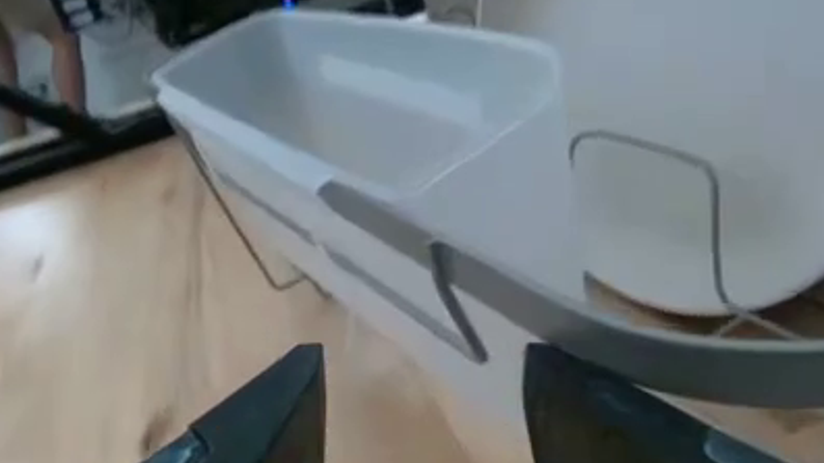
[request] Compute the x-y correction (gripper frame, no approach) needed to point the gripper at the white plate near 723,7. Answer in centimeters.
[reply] 12.3 centimeters right and 5.9 centimeters up
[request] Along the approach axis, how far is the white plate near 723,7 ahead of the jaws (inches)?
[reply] Roughly 6.9 inches
